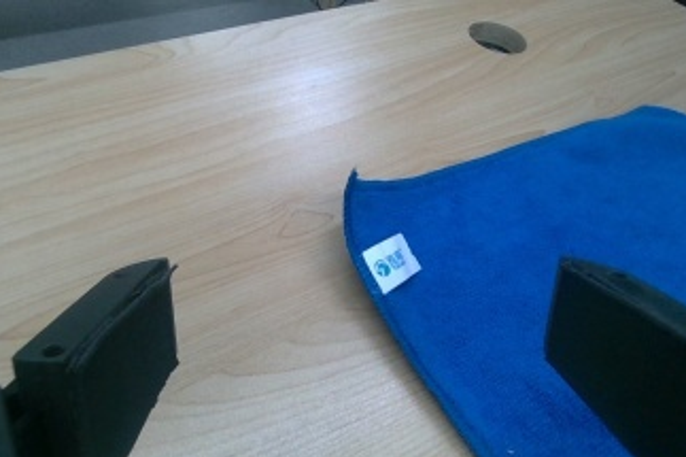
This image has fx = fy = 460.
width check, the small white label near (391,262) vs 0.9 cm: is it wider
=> Yep.
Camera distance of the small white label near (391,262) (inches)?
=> 8.2
